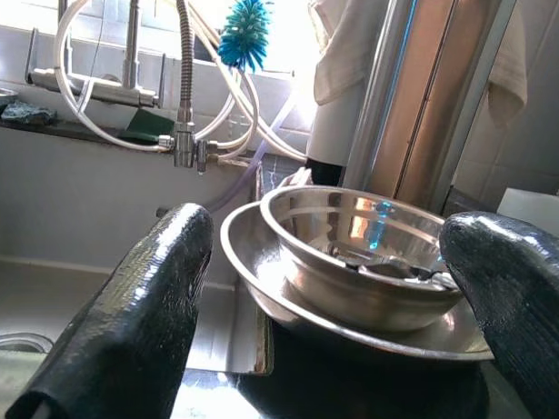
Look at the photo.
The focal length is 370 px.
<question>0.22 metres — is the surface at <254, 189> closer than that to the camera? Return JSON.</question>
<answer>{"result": false}</answer>
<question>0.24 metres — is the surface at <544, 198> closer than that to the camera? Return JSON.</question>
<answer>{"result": false}</answer>
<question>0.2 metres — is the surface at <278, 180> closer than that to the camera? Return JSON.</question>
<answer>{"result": false}</answer>
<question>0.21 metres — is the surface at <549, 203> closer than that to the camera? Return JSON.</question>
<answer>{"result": false}</answer>
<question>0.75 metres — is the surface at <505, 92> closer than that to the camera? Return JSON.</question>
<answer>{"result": true}</answer>
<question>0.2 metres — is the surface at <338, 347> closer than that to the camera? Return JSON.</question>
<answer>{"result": true}</answer>
